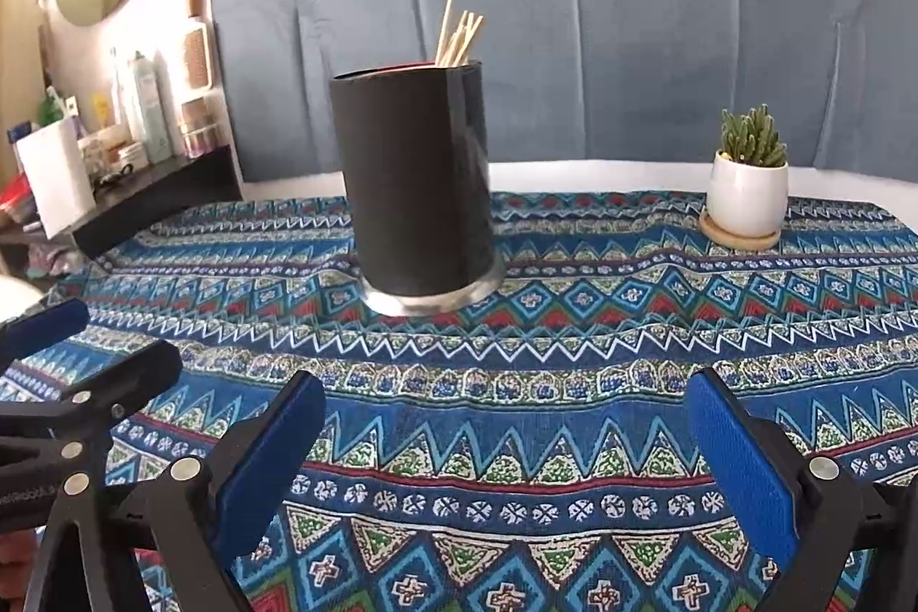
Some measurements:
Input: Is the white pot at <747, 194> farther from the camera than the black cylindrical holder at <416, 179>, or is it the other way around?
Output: white pot
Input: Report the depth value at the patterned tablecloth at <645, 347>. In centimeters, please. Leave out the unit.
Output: 25.3
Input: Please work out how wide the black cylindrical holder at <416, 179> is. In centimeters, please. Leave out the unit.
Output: 9.7
